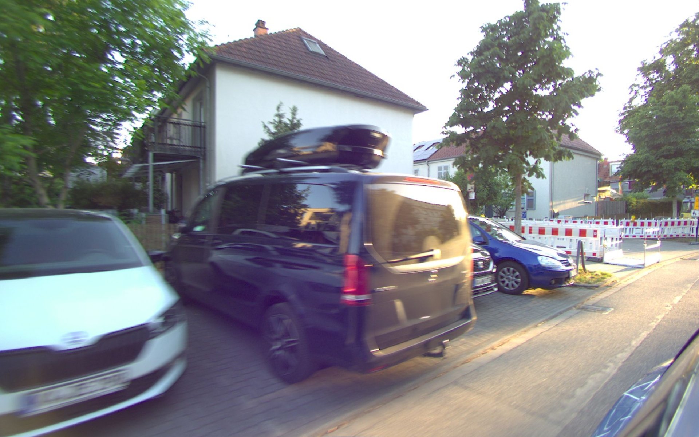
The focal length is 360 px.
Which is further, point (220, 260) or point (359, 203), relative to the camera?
point (220, 260)

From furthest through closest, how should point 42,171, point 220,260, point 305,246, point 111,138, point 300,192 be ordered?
1. point 111,138
2. point 42,171
3. point 220,260
4. point 300,192
5. point 305,246

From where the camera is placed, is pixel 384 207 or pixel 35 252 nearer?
pixel 384 207

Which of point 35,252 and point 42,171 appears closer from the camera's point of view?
point 35,252

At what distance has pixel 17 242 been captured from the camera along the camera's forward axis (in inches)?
173

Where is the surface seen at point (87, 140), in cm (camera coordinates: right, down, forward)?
(-788, -219, 1105)

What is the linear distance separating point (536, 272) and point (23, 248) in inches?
307

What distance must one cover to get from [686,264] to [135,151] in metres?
18.8

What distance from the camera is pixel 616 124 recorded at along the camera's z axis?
32624 millimetres

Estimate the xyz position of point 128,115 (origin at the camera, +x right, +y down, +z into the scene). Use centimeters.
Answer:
(-526, -230, 879)

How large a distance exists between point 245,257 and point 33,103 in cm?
1050

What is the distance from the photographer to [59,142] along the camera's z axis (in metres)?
10.5

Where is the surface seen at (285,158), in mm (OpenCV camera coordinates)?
(-631, -567, 3855)

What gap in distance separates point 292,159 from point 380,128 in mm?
987

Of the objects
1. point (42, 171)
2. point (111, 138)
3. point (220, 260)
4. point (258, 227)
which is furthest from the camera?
point (111, 138)

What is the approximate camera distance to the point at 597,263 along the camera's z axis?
1085 centimetres

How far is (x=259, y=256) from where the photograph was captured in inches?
142

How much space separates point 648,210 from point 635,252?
22.5 meters

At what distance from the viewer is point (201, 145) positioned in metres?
11.9

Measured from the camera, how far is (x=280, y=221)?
3411 millimetres

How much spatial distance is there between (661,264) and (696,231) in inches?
523

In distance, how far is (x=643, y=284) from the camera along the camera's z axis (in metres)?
7.86

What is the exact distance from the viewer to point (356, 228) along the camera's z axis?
108 inches
